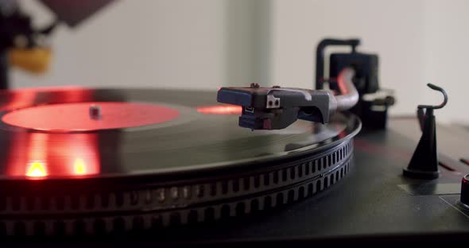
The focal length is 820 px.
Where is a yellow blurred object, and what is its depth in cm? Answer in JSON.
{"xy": [30, 59], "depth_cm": 84.1}
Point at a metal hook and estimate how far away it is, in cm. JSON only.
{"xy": [436, 106], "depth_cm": 40.7}
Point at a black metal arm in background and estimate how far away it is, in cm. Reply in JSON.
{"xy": [322, 56], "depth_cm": 52.8}
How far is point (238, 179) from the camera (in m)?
0.36
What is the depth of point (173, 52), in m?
1.08
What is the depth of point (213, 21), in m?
1.09
